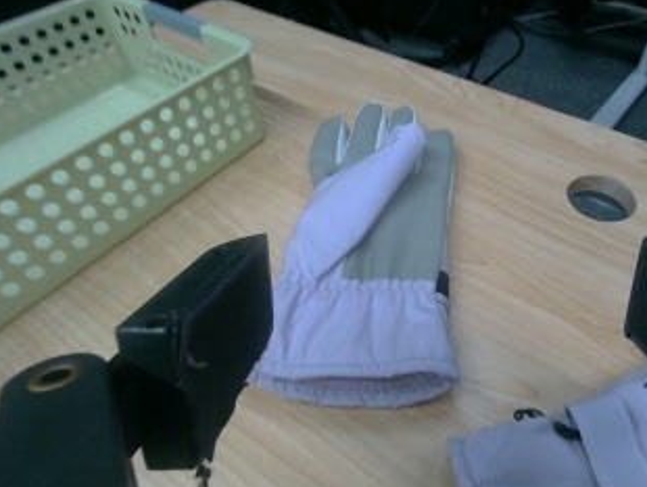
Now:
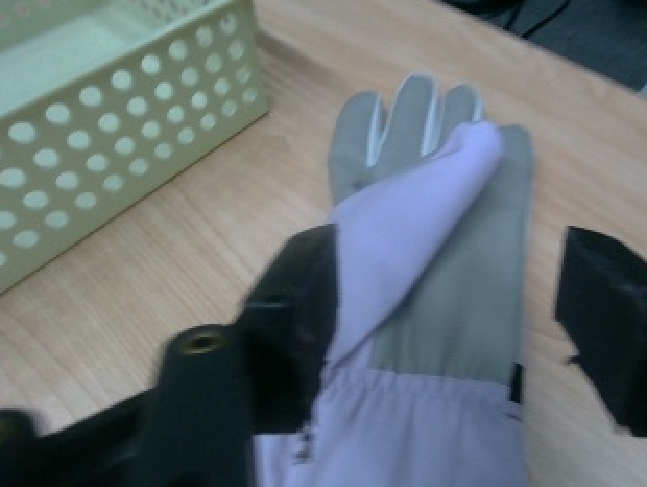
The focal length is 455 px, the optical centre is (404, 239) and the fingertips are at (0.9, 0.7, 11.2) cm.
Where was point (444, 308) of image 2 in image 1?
[390, 242]
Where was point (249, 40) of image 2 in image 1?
[248, 86]
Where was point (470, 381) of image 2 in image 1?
[409, 281]
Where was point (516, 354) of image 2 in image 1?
[440, 265]
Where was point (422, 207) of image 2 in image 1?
[370, 180]
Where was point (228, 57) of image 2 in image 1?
[234, 98]
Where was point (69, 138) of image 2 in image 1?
[115, 166]
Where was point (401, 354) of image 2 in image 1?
[363, 270]
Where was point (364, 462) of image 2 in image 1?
[338, 331]
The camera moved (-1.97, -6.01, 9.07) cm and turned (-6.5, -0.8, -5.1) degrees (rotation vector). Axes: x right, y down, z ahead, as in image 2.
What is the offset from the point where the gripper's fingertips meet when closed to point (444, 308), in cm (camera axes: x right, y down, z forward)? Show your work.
Same point in image 1: (390, 242)
Lens distortion: small
Corrected for the turn = (390, 242) rotated by (6.5, 0.8, 5.1) degrees = (398, 189)
Shift in y = 189 - 308 = -119 px
Pixels from centre = 189 - 239 = -50 px
Depth = (focal length * move down - pixels from centre * move ahead) / shift = (455 * (-6.01) - (-50) * 9.07) / (-119) = (-2734.55 - (-453.5)) / (-119) = -2281.05 / (-119) = 19.2 cm
Right of the camera = (x - centre x) * depth / focal length = (444 - 404) * 19.2 / 455 = 1.7 cm
Down from the camera = (y - centre y) * depth / focal length = (308 - 239) * 19.2 / 455 = 2.9 cm
Offset = (right, down, depth) - fingertips = (1.7, 2.9, 19.2) - (0.9, 0.7, 11.2) = (0.8, 2.2, 8.0) cm
Between the fingers? no
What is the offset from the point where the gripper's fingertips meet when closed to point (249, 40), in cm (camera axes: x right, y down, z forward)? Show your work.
Same point in image 1: (248, 86)
Lens distortion: small
Corrected for the turn = (248, 86) rotated by (6.5, 0.8, 5.1) degrees = (265, 13)
Shift in y = 13 - 40 = -27 px
Pixels from centre = 13 - 239 = -226 px
Depth = (focal length * move down - pixels from centre * move ahead) / shift = (455 * (-6.01) - (-226) * 9.07) / (-27) = (-2734.55 - (-2049.82)) / (-27) = -684.73 / (-27) = 25.4 cm
Right of the camera = (x - centre x) * depth / focal length = (249 - 404) * 25.4 / 455 = -8.7 cm
Down from the camera = (y - centre y) * depth / focal length = (40 - 239) * 25.4 / 455 = -11.1 cm
Offset = (right, down, depth) - fingertips = (-8.7, -11.1, 25.4) - (0.9, 0.7, 11.2) = (-9.6, -11.8, 14.2) cm
Between the fingers? no
